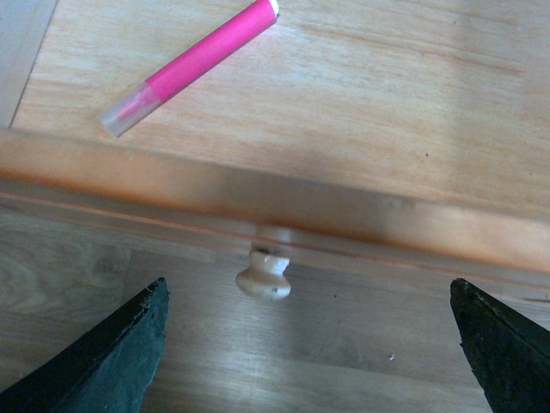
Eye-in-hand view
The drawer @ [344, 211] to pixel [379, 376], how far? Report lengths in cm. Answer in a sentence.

From the drawer @ [344, 211] to pixel [379, 376] it is 45.4 cm.

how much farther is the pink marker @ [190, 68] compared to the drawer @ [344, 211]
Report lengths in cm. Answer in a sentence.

In this image, the pink marker @ [190, 68] is behind the drawer @ [344, 211] by roughly 11.6 cm.

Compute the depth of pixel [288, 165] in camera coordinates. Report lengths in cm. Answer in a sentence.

Judging by eye, pixel [288, 165] is 20.1 cm from the camera.

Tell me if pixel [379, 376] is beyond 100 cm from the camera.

no

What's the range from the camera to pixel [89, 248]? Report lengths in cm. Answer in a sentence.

The range from the camera to pixel [89, 248] is 49.3 cm.

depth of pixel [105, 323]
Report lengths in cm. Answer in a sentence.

In this image, the depth of pixel [105, 323] is roughly 7.7 cm.

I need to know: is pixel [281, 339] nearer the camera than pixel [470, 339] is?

no

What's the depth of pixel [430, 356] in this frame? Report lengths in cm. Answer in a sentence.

Relative to the camera, pixel [430, 356] sits at a depth of 46.8 cm.

